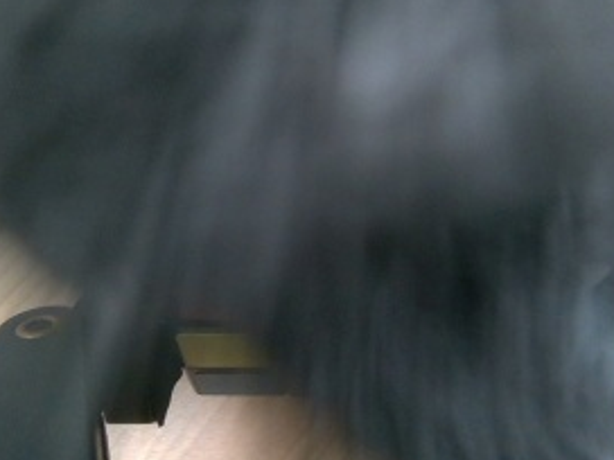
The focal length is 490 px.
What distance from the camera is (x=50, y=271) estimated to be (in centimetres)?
15.3

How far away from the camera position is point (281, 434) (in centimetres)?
12.8

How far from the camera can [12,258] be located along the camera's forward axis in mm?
157

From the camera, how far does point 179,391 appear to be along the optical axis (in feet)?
0.443

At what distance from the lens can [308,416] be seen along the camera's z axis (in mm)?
129

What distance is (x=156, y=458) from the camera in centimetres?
12.6
